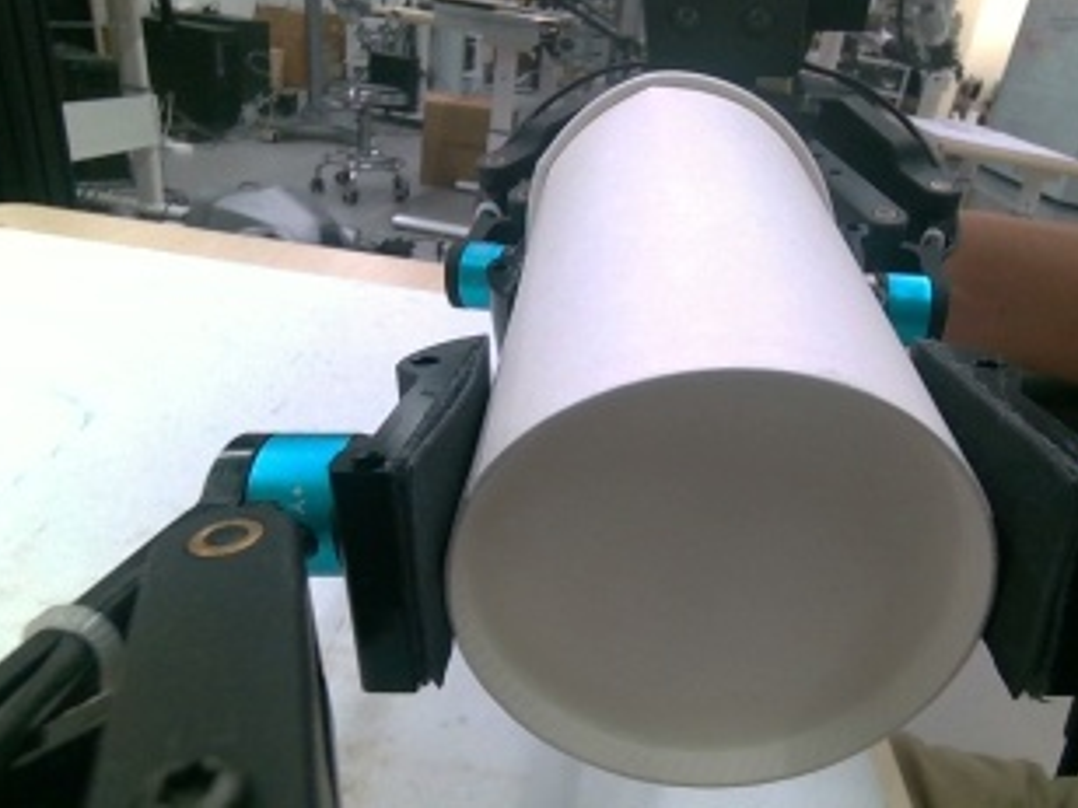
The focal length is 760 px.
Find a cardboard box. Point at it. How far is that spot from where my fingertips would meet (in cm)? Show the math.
Where the fingertips would meet: pixel (695, 437), depth ~ 11.4 cm
Cardboard box: pixel (456, 117), depth ~ 325.2 cm
Ahead = object depth - fingertip depth = 325.2 - 11.4 = 313.8 cm
Right of the fingertips ~ -75.5 cm
Down from the fingertips ~ -117.0 cm
Total distance = sqrt(ahead**2 + right**2 + down**2) = sqrt(313.8**2 + (-75.5)**2 + (-117.0)**2) = 343.3 cm
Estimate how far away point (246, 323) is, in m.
0.423
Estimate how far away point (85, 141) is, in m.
2.050
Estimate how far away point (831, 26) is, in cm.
19.7
